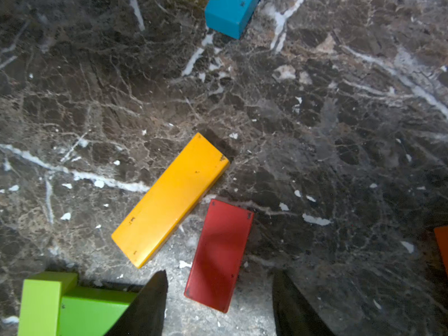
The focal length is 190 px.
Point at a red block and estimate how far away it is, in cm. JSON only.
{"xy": [211, 284], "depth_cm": 11.8}
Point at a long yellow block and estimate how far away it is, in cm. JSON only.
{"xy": [200, 165], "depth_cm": 12.6}
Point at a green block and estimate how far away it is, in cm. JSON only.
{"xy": [46, 286], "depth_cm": 13.0}
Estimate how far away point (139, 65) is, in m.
0.16
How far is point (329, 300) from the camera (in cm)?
12.3
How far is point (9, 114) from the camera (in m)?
0.17
